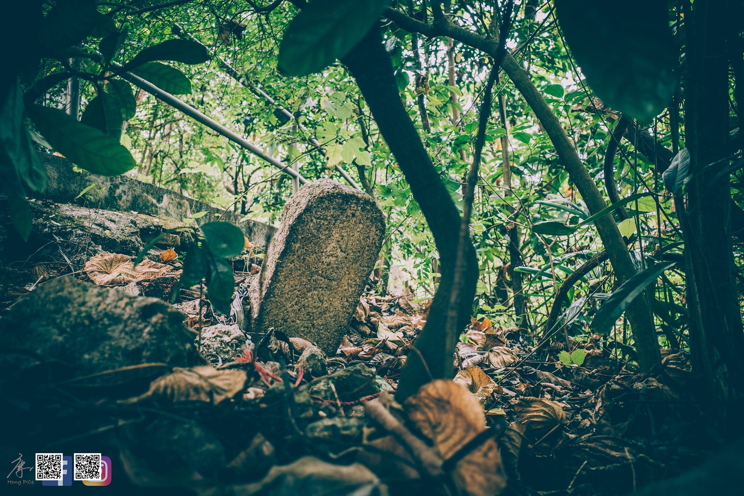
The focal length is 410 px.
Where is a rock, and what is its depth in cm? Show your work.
Position in the image: (318, 264)
Endpoints: (288, 335), (348, 186)
Apparent span = sqrt((348 - 288)^2 + (335 - 186)^2) = 161 px
True span ≈ 48.9 cm
Distance from the camera = focal length * true span / apparent span = 410 * 48.9 / 161 = 124.5 cm
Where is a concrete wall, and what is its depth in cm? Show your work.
Position in the image: (135, 198)
Endpoints: (48, 175), (274, 231)
Apparent span = sqrt((274 - 48)^2 + (231 - 175)^2) = 233 px
True span ≈ 102.1 cm
Distance from the camera = focal length * true span / apparent span = 410 * 102.1 / 233 = 179.7 cm
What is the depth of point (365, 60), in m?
0.637
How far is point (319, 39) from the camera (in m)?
0.529
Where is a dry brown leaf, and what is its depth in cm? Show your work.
Position in the image: (195, 386)
Endpoints: (120, 401), (247, 378)
Apparent span = sqrt((247 - 120)^2 + (401 - 378)^2) = 129 px
True span ≈ 18.5 cm
Distance from the camera = focal length * true span / apparent span = 410 * 18.5 / 129 = 58.8 cm
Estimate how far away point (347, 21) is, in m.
0.509
